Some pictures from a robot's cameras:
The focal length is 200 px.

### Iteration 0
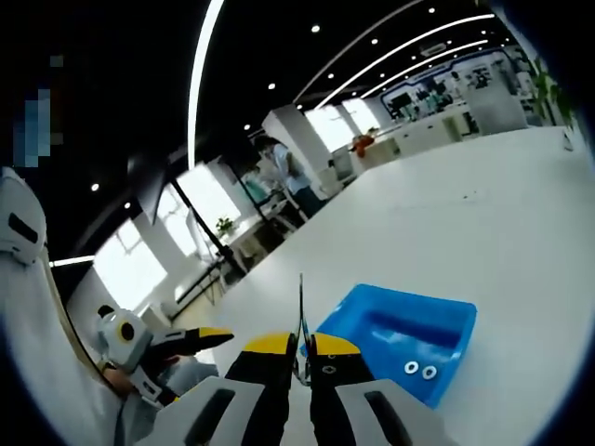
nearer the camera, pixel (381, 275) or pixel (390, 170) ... Pixel (381, 275)
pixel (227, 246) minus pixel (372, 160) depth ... -68.1in
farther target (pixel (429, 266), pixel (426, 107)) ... Pixel (426, 107)
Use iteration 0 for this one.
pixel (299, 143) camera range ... 144.5in

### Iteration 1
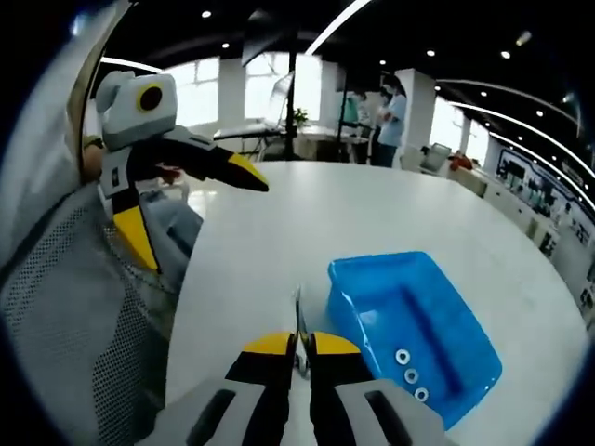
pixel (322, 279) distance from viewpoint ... 8.9in
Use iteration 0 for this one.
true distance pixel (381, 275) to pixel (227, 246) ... 30.7in
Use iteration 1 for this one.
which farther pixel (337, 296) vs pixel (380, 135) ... Pixel (380, 135)
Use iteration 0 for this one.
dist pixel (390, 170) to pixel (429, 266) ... 28.1in
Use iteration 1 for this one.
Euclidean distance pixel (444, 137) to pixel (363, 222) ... 198.7in
